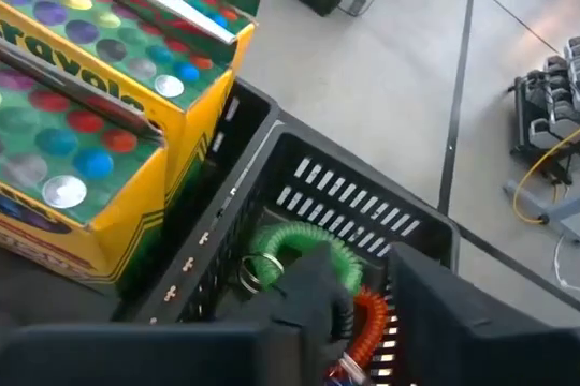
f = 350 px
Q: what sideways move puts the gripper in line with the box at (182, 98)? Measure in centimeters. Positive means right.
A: -5.3
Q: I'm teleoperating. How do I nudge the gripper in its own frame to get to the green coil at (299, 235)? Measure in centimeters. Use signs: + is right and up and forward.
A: (-2.9, -3.0, 7.1)
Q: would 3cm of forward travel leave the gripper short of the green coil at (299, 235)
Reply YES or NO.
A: YES
